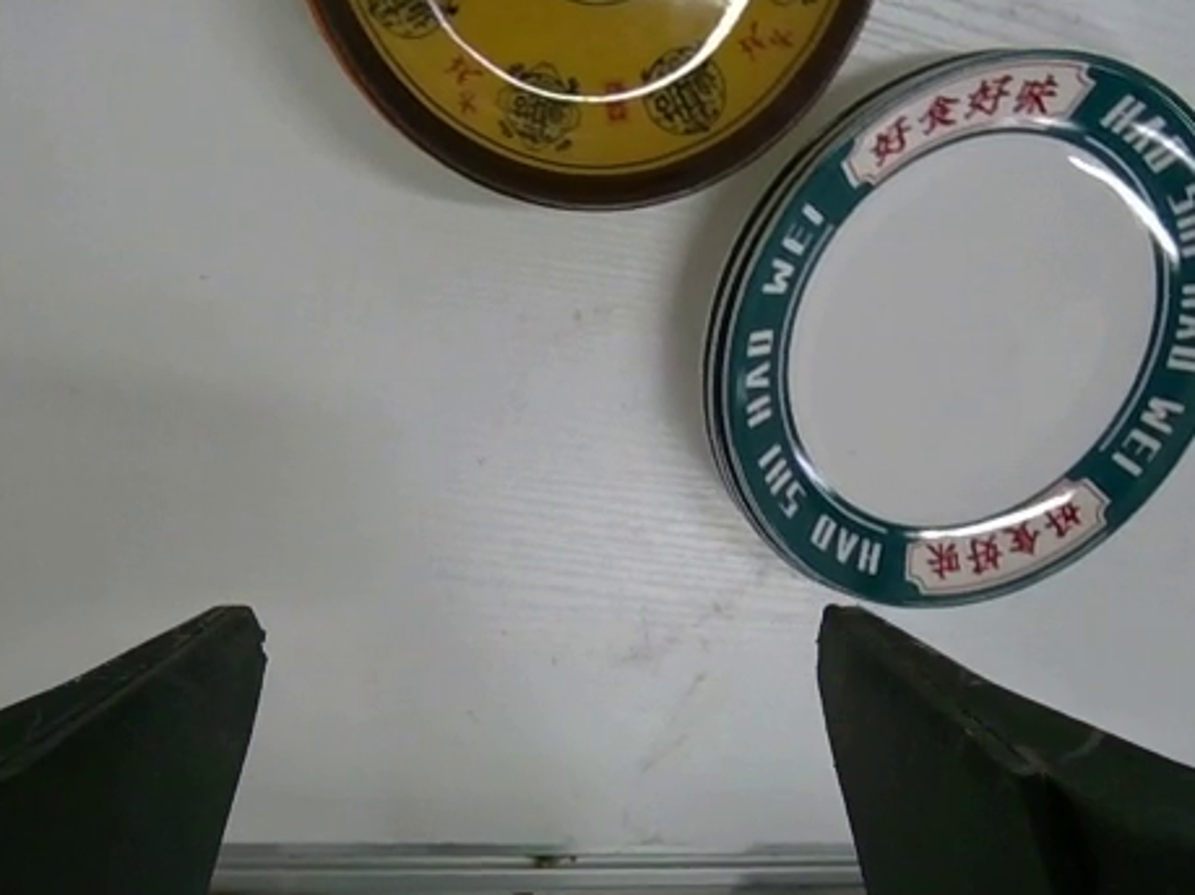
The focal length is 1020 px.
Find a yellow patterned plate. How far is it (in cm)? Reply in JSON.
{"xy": [584, 40], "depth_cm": 26.2}
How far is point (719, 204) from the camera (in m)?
0.311
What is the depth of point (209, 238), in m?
0.284
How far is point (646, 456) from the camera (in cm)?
34.1
